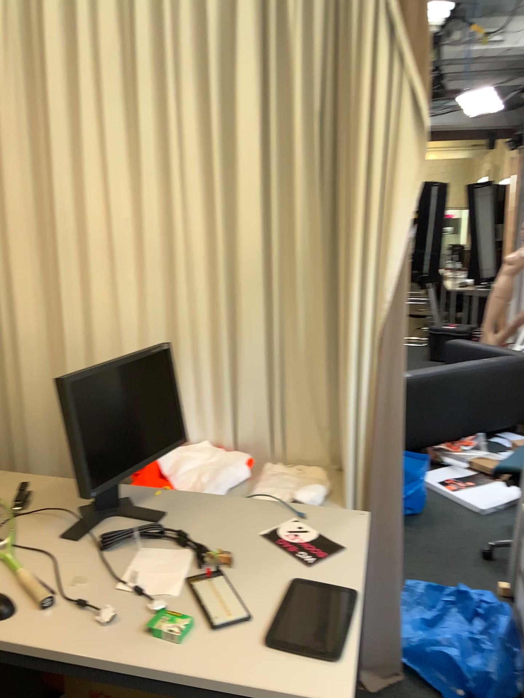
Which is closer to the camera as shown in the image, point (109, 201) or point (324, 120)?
point (324, 120)

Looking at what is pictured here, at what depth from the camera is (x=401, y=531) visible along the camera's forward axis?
317 cm

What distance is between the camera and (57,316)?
2.29 m

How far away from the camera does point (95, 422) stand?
169 cm

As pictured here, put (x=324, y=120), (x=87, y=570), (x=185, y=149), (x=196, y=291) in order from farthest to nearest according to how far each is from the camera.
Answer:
(x=196, y=291) → (x=185, y=149) → (x=324, y=120) → (x=87, y=570)

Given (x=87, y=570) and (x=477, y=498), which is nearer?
(x=87, y=570)

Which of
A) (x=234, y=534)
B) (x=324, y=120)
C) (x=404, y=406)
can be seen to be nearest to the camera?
(x=234, y=534)

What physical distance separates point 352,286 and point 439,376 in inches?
98.5

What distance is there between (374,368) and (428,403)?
93.8 inches

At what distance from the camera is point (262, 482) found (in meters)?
2.19

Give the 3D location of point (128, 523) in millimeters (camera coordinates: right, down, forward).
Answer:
(-404, 556, 1771)

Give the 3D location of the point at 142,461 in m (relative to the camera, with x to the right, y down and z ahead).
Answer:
(-0.38, 0.39, 1.87)

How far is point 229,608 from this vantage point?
1.38 m

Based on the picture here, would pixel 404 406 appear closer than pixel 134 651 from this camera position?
No

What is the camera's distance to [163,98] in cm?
203

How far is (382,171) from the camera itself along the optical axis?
183cm

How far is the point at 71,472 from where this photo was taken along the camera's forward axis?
71.3 inches

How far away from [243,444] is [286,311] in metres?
0.61

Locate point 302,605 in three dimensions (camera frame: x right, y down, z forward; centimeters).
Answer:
(10, 62, 137)

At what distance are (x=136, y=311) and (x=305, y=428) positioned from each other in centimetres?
81

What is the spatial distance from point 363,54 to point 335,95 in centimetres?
16

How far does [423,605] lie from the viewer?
8.13ft

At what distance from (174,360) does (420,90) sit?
4.32 ft
